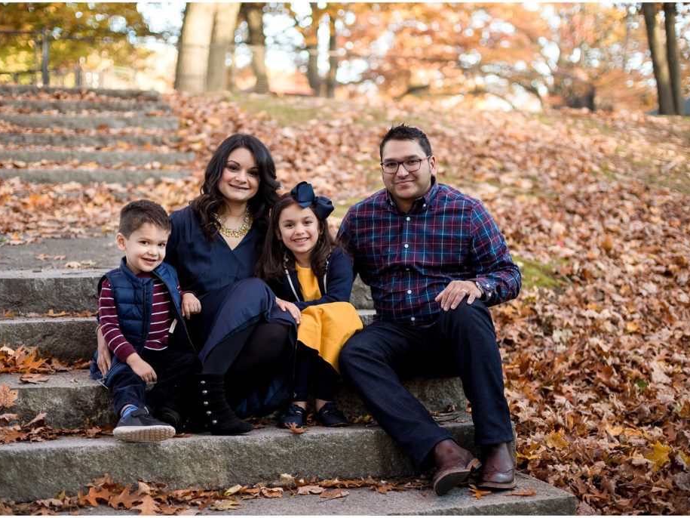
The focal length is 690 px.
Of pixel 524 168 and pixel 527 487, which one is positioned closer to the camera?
pixel 527 487

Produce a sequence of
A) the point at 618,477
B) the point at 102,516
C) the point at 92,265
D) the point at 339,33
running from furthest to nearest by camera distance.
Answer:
1. the point at 339,33
2. the point at 92,265
3. the point at 618,477
4. the point at 102,516

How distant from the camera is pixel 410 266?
3693mm

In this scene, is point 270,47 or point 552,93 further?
point 552,93

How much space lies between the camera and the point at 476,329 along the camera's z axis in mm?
3294

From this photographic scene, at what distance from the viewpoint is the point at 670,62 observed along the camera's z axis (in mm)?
12660

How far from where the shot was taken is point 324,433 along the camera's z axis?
3.26 m

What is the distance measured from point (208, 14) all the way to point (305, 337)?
11.2 m

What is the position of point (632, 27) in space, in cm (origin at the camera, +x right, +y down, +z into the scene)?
(1068, -860, 2602)

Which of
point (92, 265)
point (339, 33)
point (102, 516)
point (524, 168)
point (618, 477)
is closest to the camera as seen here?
point (102, 516)

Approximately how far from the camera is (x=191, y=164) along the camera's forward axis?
27.9 ft

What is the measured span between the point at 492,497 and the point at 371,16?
69.1ft

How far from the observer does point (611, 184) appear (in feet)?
27.5

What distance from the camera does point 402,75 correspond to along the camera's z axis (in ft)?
79.0

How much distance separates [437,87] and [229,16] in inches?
514

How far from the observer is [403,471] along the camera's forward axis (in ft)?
11.0

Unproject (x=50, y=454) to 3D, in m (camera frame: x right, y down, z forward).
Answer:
(-1.25, 0.83, 2.91)

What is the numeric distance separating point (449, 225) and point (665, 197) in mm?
5460

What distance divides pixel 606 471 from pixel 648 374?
1.46 metres

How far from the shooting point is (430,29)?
2287 centimetres

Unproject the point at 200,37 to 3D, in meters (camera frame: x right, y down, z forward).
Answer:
(-2.72, -4.17, 13.03)

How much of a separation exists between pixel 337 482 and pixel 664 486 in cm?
164

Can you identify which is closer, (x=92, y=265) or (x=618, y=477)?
(x=618, y=477)
